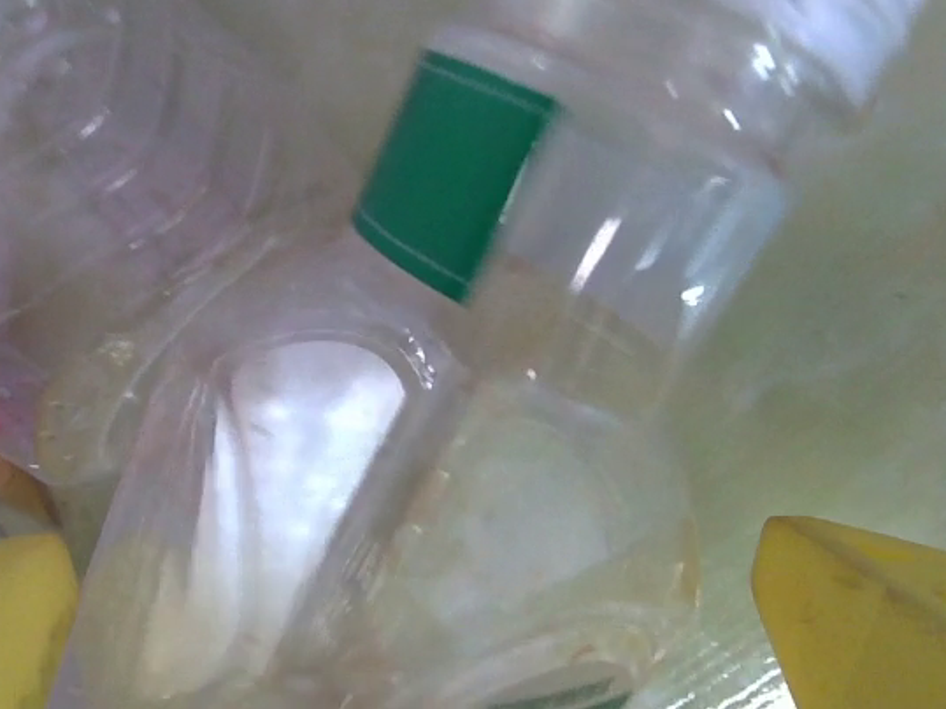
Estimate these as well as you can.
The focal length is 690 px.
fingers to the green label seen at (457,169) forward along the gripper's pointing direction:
3.8 cm.
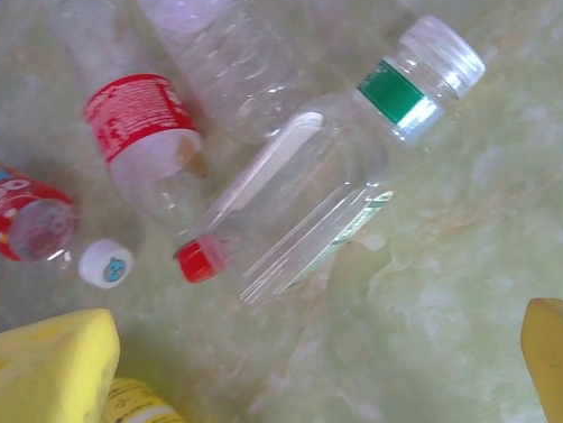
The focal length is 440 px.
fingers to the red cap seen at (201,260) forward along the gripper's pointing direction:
13.4 cm.
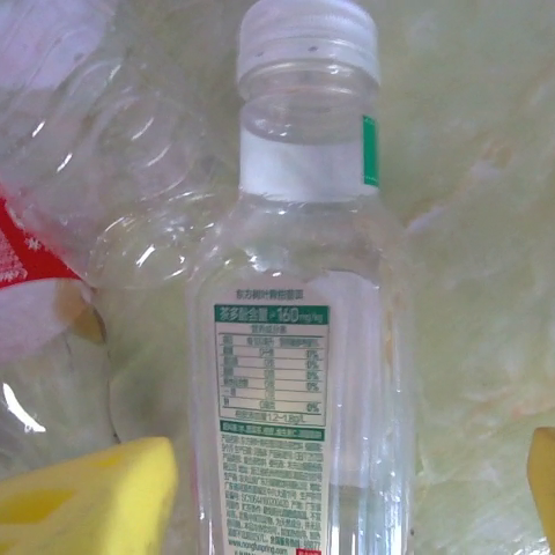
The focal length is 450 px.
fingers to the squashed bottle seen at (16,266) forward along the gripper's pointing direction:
7.0 cm.
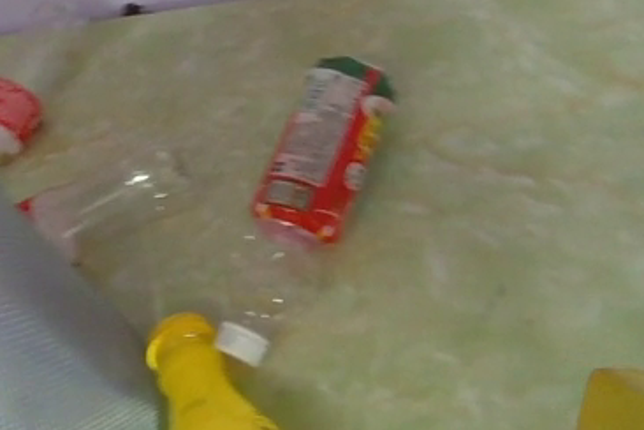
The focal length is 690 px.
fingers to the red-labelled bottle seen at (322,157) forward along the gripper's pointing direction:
32.1 cm.
